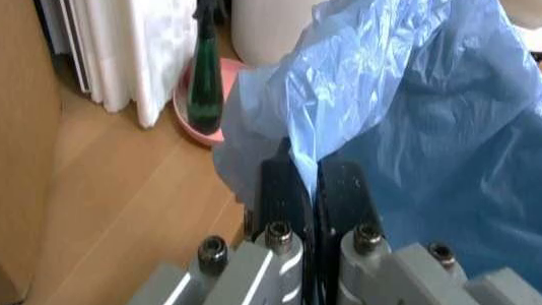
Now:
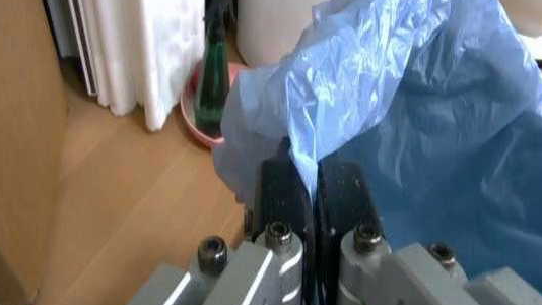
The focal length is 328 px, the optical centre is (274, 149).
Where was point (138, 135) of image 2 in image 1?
[131, 132]
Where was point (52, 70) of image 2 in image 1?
[44, 69]
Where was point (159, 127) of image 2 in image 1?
[152, 124]
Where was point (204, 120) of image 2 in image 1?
[196, 116]
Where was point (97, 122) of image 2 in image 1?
[91, 119]
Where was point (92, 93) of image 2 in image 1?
[86, 90]
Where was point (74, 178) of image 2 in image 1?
[67, 175]
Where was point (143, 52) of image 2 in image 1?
[134, 50]
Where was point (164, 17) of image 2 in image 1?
[156, 15]
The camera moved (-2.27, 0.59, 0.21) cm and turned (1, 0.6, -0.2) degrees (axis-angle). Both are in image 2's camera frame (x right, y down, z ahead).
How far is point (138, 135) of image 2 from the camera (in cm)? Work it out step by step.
In image 1: (131, 132)
Lens distortion: small
Without the rotation = (131, 132) rotated by (-1, -0.6, 0.2) degrees = (127, 137)
Shift in x = 127 - 138 = -11 px
Pixels from centre = 127 - 274 = -147 px
Depth = (focal length · move right - pixels from centre · move ahead) / shift = (328 · (-2.27) - (-147) · 0.21) / (-11) = (-744.56 - (-30.87)) / (-11) = -713.69 / (-11) = 64.9 cm
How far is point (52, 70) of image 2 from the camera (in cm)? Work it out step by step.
In image 1: (44, 69)
Lens distortion: small, but non-square pixels can throw off triangulation
Depth ≈ 55.2 cm
